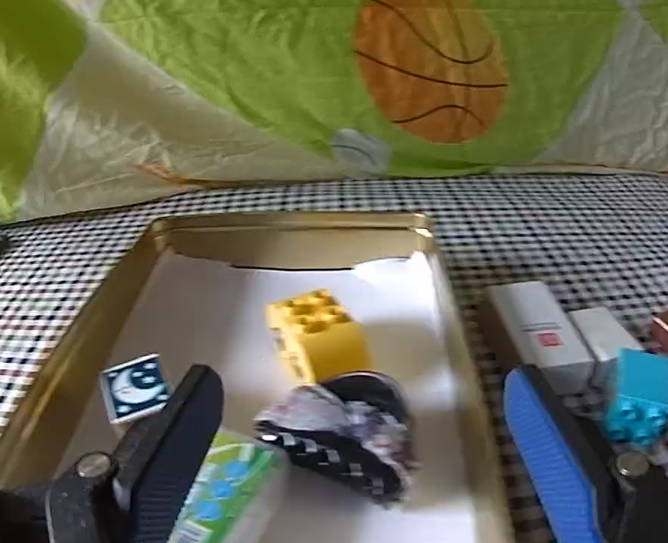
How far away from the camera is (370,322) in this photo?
0.283m

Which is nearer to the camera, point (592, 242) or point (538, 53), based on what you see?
point (592, 242)

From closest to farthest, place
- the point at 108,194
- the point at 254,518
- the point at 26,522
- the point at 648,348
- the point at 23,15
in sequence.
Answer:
the point at 26,522
the point at 254,518
the point at 648,348
the point at 23,15
the point at 108,194

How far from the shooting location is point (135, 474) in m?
0.073

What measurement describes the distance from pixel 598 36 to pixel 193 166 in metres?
0.451

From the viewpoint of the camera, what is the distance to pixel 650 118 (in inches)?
17.23

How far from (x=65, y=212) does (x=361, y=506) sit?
16.31 inches

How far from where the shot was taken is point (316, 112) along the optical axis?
1.358 ft

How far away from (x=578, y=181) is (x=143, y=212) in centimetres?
48.4

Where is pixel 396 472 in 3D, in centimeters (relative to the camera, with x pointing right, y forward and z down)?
(2.3, 16.1, 7.6)

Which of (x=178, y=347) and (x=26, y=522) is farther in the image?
(x=178, y=347)

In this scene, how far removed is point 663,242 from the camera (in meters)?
0.357

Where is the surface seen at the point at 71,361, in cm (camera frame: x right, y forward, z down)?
(-13.8, 21.0, 4.8)

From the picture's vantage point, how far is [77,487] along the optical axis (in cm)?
6.7

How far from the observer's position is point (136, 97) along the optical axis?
39.3 centimetres

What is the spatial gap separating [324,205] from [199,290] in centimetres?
16.9

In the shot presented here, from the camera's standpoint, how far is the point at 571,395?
224 millimetres

